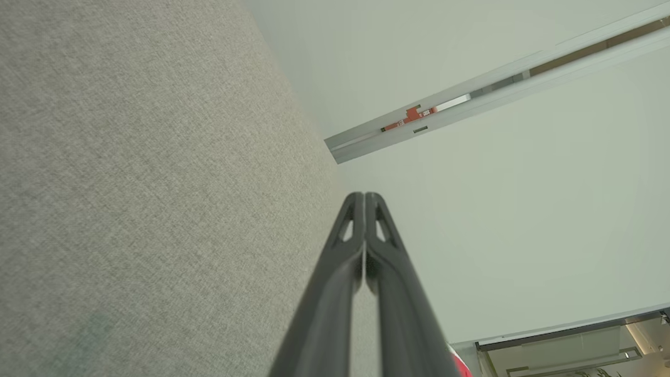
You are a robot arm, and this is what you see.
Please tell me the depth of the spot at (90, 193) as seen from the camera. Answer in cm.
Approx. 15.6 centimeters.
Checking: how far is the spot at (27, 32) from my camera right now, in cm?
Approx. 15.1 centimeters.
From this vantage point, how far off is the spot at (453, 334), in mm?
Approx. 1168 millimeters.
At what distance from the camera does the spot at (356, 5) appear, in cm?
Approx. 62.4 centimeters.
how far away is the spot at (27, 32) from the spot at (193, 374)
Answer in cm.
Approx. 19.8 centimeters.
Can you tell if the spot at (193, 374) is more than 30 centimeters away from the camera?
No.
